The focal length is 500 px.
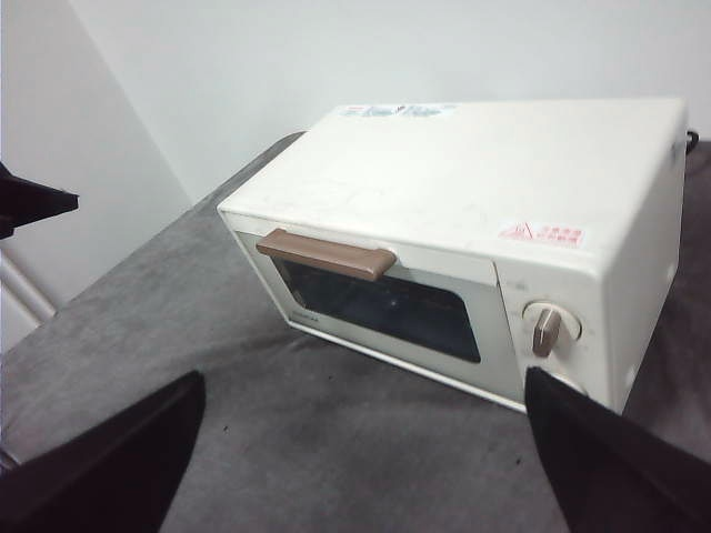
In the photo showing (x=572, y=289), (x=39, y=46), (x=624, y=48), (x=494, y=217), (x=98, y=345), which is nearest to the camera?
(x=572, y=289)

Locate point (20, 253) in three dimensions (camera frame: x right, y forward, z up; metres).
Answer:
(-0.960, 1.404, 0.032)

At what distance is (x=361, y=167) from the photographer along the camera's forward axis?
457 mm

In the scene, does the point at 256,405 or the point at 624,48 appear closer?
the point at 256,405

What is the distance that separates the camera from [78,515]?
3.03 inches

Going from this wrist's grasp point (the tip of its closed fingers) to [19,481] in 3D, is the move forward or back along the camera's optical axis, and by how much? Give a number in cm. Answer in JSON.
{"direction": "back", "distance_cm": 4.8}

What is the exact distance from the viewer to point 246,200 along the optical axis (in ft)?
1.57

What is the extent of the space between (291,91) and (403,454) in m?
0.81

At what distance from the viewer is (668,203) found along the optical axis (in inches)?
14.63

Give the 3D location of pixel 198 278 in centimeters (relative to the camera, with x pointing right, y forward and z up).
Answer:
(-26.2, 79.2, -2.1)

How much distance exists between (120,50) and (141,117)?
0.23 m

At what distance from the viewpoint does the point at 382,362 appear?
1.775 feet

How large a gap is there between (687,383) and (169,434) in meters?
0.45

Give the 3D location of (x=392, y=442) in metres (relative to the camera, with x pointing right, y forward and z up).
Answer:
(0.026, 0.465, -0.165)

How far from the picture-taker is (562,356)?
0.34 m

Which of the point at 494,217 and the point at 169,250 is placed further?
the point at 169,250

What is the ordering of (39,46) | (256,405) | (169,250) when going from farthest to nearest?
(39,46) > (169,250) > (256,405)

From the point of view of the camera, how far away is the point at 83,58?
135.8cm

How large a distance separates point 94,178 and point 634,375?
1505 millimetres

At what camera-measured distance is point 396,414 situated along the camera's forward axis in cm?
48.6

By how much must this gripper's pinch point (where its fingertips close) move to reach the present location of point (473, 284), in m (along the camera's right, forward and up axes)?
(0.074, 0.223, 0.016)

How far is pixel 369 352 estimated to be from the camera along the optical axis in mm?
531

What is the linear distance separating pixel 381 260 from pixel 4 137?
135.5 centimetres

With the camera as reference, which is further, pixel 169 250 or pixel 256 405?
pixel 169 250

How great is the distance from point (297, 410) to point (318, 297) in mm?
121

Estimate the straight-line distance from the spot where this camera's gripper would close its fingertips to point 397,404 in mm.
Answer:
388

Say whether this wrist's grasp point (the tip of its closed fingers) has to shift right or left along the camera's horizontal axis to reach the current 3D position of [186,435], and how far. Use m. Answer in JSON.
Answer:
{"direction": "left", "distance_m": 0.040}
